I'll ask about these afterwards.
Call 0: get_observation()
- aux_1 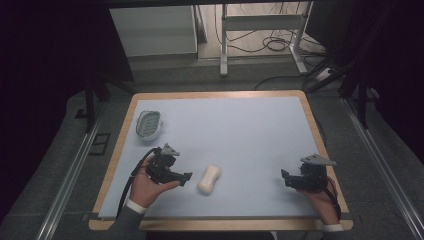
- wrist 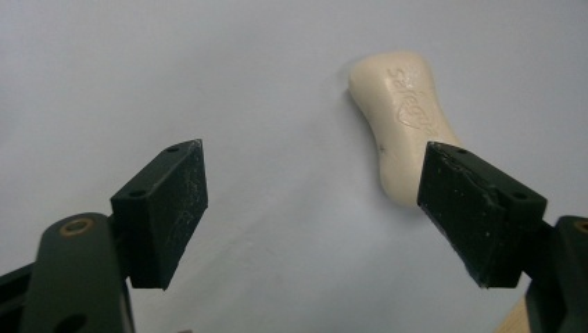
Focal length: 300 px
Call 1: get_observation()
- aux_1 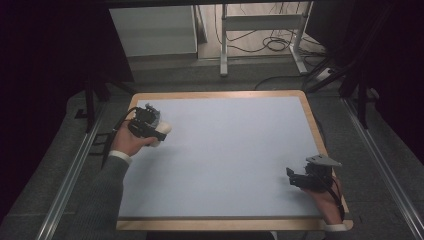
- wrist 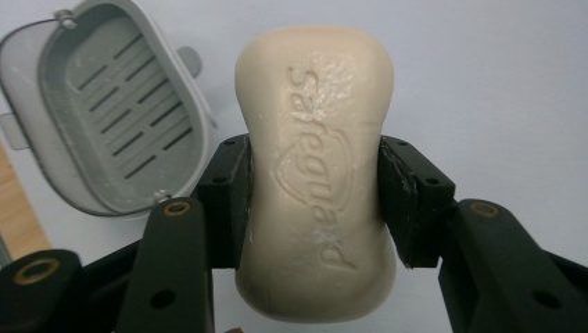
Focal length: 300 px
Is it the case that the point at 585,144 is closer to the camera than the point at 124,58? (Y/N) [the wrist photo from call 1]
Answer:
N
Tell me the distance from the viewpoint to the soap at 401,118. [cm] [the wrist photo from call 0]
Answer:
16.2 cm
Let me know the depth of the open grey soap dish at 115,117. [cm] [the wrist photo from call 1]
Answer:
17.7 cm
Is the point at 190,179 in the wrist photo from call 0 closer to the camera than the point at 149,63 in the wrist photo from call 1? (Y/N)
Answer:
Y
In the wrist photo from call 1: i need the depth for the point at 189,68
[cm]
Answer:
16.7 cm
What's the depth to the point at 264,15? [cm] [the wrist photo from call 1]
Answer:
21.9 cm
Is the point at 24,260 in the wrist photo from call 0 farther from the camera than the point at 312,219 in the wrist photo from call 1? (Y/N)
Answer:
Y
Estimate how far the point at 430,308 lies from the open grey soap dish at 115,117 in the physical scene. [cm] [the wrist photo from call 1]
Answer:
22.8 cm
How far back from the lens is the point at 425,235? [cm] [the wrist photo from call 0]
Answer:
17.5 cm
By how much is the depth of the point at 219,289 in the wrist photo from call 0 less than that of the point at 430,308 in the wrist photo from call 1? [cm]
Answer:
3.3 cm
